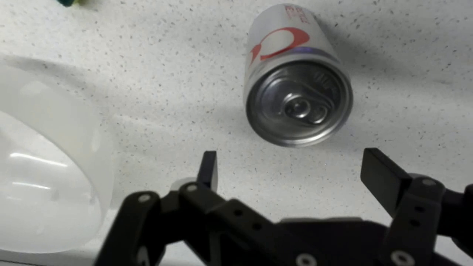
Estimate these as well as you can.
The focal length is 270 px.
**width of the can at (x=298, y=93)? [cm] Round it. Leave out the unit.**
5

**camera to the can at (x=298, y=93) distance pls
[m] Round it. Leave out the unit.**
0.13

